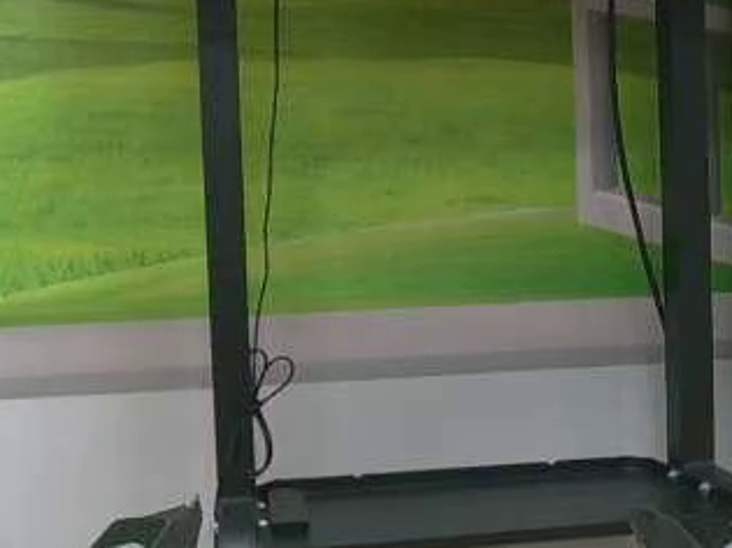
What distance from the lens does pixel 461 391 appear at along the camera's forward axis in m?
1.112

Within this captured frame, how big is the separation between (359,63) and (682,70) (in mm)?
370

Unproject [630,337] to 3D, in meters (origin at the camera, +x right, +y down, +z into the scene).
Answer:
(0.332, 0.081, 1.133)

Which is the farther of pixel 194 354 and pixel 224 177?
pixel 194 354

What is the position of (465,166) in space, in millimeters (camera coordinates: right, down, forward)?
(122, -130, 1111)

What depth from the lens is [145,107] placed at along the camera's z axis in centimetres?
107.4

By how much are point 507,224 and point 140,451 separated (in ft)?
1.708

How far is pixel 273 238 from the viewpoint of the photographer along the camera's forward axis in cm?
108.9

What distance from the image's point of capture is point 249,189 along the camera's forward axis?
108.5 centimetres

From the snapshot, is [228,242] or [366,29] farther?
[366,29]

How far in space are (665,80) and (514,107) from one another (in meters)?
0.179

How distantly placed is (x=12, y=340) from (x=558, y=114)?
70.6cm

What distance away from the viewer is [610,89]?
112.5 cm

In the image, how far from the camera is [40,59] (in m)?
1.062

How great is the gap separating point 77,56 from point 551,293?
63.0cm

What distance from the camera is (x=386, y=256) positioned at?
1102mm

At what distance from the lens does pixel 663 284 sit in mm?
1115

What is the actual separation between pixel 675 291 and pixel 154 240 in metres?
0.605

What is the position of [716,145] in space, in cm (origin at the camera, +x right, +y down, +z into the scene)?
(43.8, -16.0, 113.5)

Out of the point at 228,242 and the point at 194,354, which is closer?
the point at 228,242

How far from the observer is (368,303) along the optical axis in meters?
1.101
